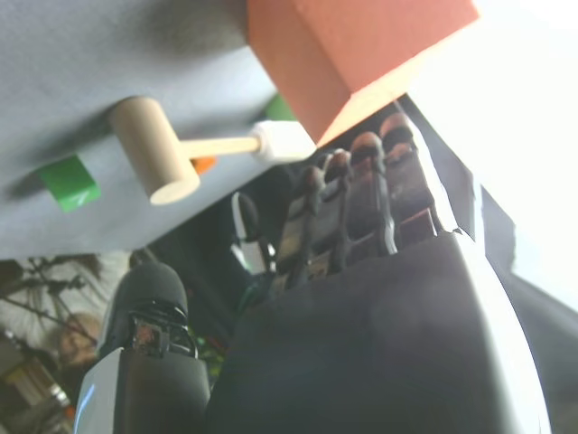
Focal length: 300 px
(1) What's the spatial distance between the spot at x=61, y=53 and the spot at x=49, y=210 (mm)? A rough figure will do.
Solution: 206 mm.
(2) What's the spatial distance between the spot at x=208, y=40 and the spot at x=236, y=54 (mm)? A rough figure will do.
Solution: 43 mm.
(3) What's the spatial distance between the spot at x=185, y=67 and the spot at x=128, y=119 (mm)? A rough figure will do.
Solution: 59 mm.
